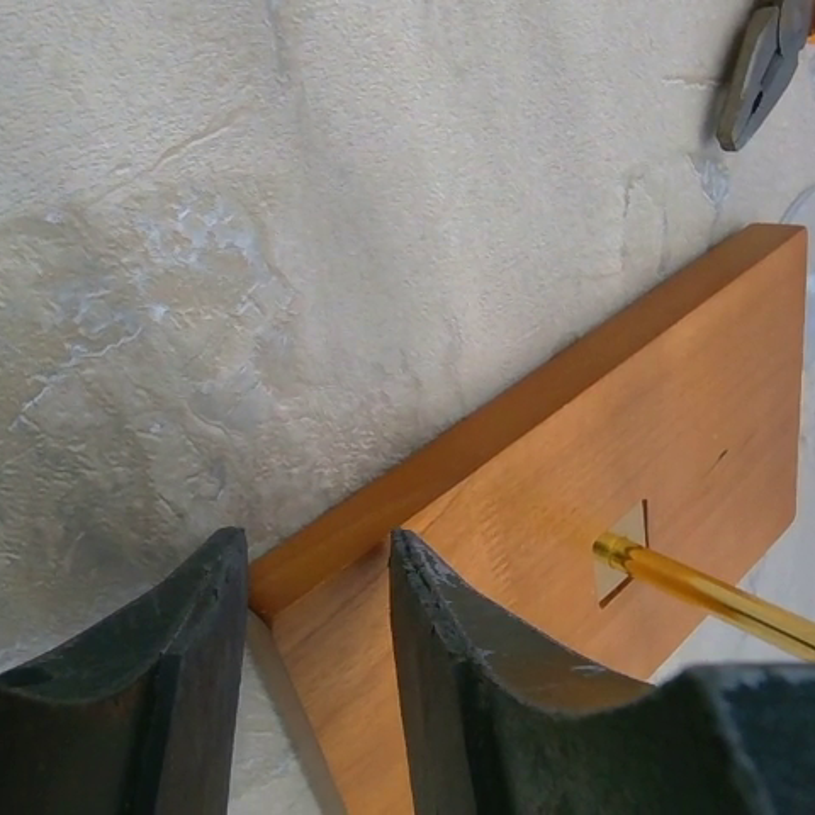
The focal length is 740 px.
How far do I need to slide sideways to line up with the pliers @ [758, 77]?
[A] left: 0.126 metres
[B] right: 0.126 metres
B
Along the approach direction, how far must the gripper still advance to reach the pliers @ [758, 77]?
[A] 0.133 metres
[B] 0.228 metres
A
